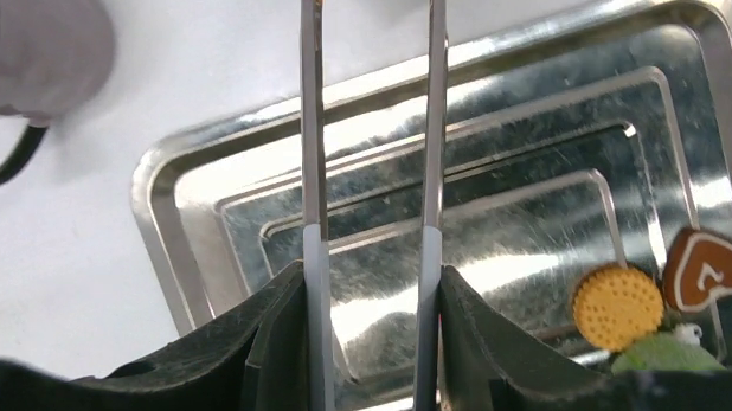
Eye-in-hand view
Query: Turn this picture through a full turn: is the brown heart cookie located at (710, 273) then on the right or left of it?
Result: right
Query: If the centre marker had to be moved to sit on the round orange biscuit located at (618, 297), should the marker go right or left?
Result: right
